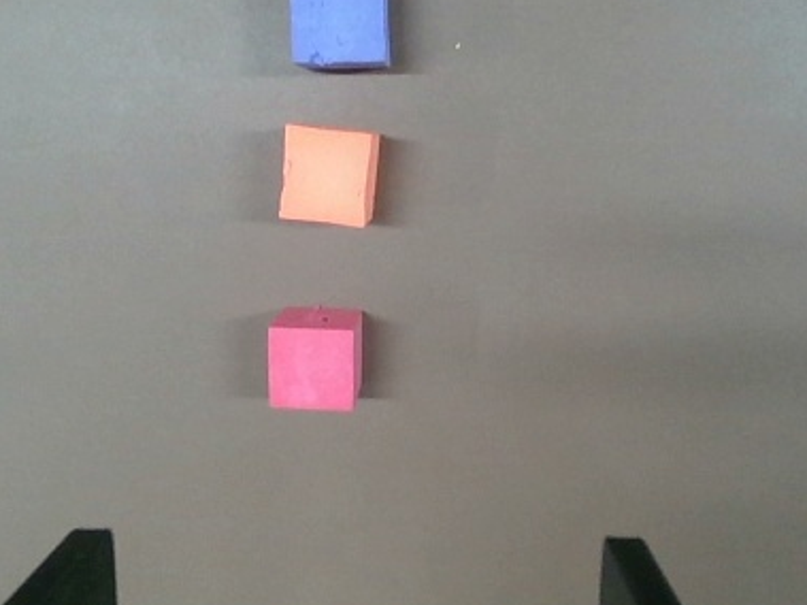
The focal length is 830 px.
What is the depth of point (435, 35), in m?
0.59
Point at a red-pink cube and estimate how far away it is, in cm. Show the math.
Pixel: (314, 361)
Edges: (315, 307), (315, 410)
Size in pixels = 410 - 307 = 103 px
Physical size ≈ 7.5 cm
Depth = focal length · physical size / size in pixels = 830 · 7.5 / 103 = 60.4 cm
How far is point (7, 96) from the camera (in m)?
0.61
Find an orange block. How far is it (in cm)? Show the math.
Pixel: (331, 173)
Edges: (282, 171), (377, 181)
Size in pixels = √((377 - 282)² + (181 - 171)²) = 96 px
Physical size ≈ 6.4 cm
Depth = focal length · physical size / size in pixels = 830 · 6.4 / 96 = 55.3 cm
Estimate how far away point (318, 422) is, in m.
0.65
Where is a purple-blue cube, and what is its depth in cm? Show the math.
Pixel: (337, 20)
Edges: (290, 19), (388, 19)
Size in pixels = 388 - 290 = 98 px
Physical size ≈ 6.4 cm
Depth = focal length · physical size / size in pixels = 830 · 6.4 / 98 = 54.2 cm
